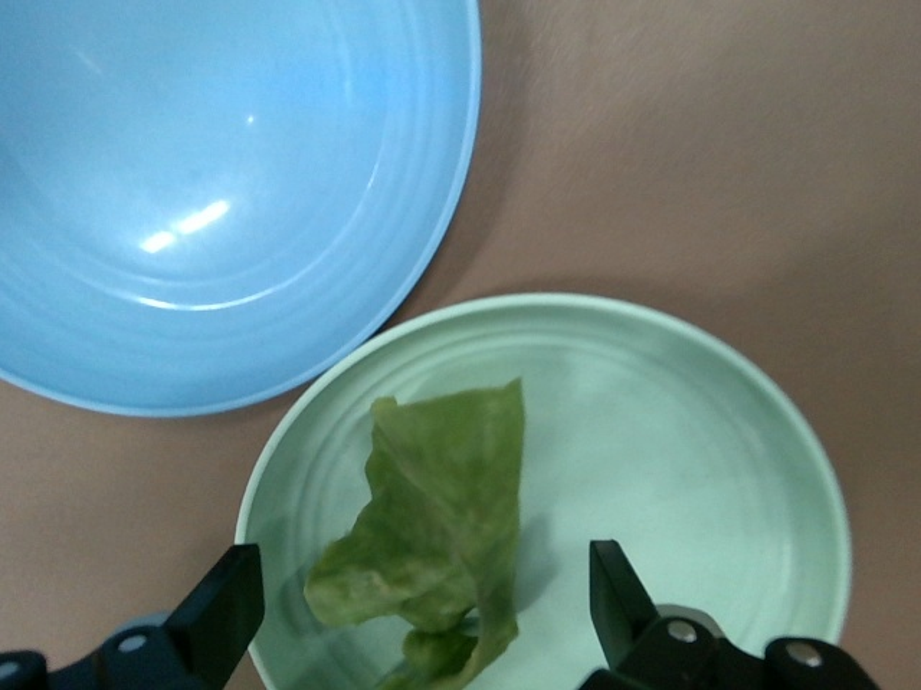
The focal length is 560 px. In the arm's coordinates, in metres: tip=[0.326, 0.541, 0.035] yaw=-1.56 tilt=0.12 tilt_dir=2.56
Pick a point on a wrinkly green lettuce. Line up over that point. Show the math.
Wrinkly green lettuce: at (432, 534)
Going straight down, the gripper lands at: (428, 542)
Gap right in the picture ≈ 0.002 m
Gap up in the picture ≈ 0.002 m
Picture right, in the arm's axes = (cos(yaw), sin(yaw)) = (cos(-1.56), sin(-1.56)) = (0.011, -1.000)
Picture up, in the arm's axes = (-sin(yaw), cos(yaw)) = (1.000, 0.011)
Move = gap right * picture right + gap up * picture up = 0.002 * (0.011, -1.000) + 0.002 * (1.000, 0.011) = (0.002, -0.002) m
New position = tip + move = (0.326, 0.541) + (0.002, -0.002) = (0.328, 0.539) m
Length of the move = sqrt(0.002^2 + (-0.002)^2) = 0.003 m
Lined up already (within 0.02 m)? 0.003 < 0.02, so yes
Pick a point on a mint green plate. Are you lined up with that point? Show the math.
Mint green plate: at (691, 460)
Going straight down, the gripper lands at: (428, 542)
Gap right in the picture ≈ 0.085 m
Gap up in the picture ≈ 0.015 m
Picture right, in the arm's axes = (cos(yaw), sin(yaw)) = (cos(-1.56), sin(-1.56)) = (0.011, -1.000)
Picture up, in the arm's axes = (-sin(yaw), cos(yaw)) = (1.000, 0.011)
Move = gap right * picture right + gap up * picture up = 0.085 * (0.011, -1.000) + 0.015 * (1.000, 0.011) = (0.016, -0.085) m
New position = tip + move = (0.326, 0.541) + (0.016, -0.085) = (0.342, 0.456) m
Length of the move = sqrt(0.016^2 + (-0.085)^2) = 0.086 m
Lined up (within 0.02 m)? 0.086 >= 0.02, so no
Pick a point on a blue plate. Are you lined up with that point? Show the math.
Blue plate: at (218, 171)
Going straight down, the gripper lands at: (428, 542)
Gap right in the picture ≈ -0.067 m
Gap up in the picture ≈ 0.111 m
Picture right, in the arm's axes = (cos(yaw), sin(yaw)) = (cos(-1.56), sin(-1.56)) = (0.011, -1.000)
Picture up, in the arm's axes = (-sin(yaw), cos(yaw)) = (1.000, 0.011)
Move = gap right * picture right + gap up * picture up = -0.067 * (0.011, -1.000) + 0.111 * (1.000, 0.011) = (0.110, 0.068) m
New position = tip + move = (0.326, 0.541) + (0.110, 0.068) = (0.436, 0.609) m
Length of the move = sqrt(0.110^2 + 0.068^2) = 0.129 m
Lined up (within 0.02 m)? 0.129 >= 0.02, so no
